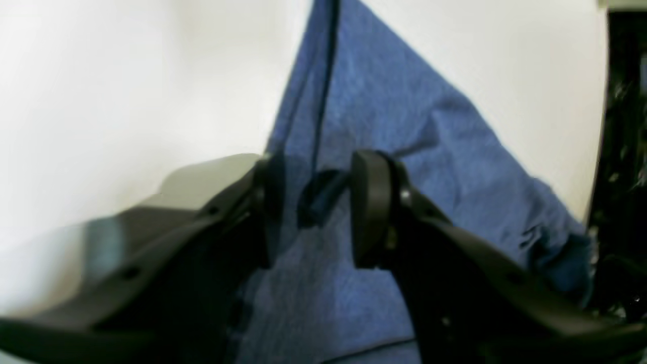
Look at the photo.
Do you think the spot at (13, 191) or the spot at (531, 37) is closer to the camera? Use a full sentence.
Answer:
Of the spot at (13, 191) and the spot at (531, 37), the camera is closer to the spot at (13, 191).
Which sits closer to the camera, the spot at (559, 23) or the spot at (501, 122), in this frame? Use a full sentence.
Answer:
Of the two, the spot at (559, 23) and the spot at (501, 122), the one nearest the camera is the spot at (501, 122).
How far are the spot at (531, 37) and the spot at (16, 24) from each other, in cm? Use a full sentence.
Answer:
The spot at (531, 37) and the spot at (16, 24) sit about 40.8 centimeters from each other.
Next: the spot at (523, 17) or the spot at (457, 15), which is closer to the camera? Use a full sentence.
Answer:
Of the spot at (523, 17) and the spot at (457, 15), the shallower in depth is the spot at (457, 15).
What's the depth to the spot at (16, 24), in cm? Use a full sentence.
Answer:
From the lens, the spot at (16, 24) is about 7.7 centimeters away.
Report the point-to-point distance between the spot at (13, 191) and the spot at (501, 122). Measure in cm. Use a full sentence.
Answer:
The vector from the spot at (13, 191) to the spot at (501, 122) has a length of 33.8 centimeters.
Give the 3D distance separating the spot at (559, 23) and the spot at (523, 17). Measure in cm. Use a full sentence.
Answer:
The segment joining the spot at (559, 23) and the spot at (523, 17) has a length of 12.4 centimeters.
